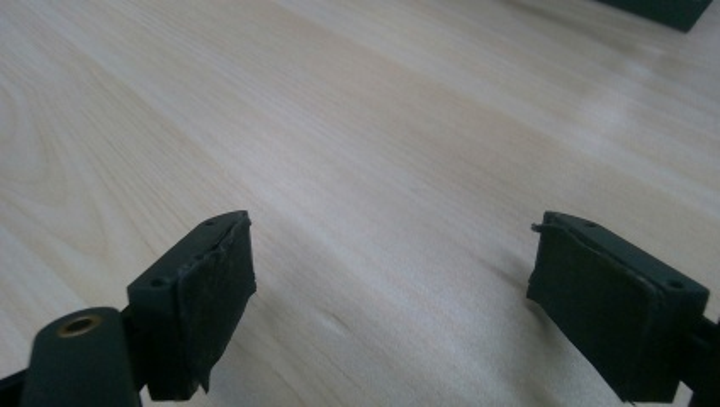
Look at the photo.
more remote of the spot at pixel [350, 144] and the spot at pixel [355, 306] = spot at pixel [350, 144]
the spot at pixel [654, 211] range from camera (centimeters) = 11.6
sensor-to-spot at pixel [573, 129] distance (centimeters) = 13.5
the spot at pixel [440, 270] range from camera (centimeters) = 11.2
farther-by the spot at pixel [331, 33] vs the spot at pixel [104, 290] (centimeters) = 5.6
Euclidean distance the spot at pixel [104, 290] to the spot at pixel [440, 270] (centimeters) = 10.5
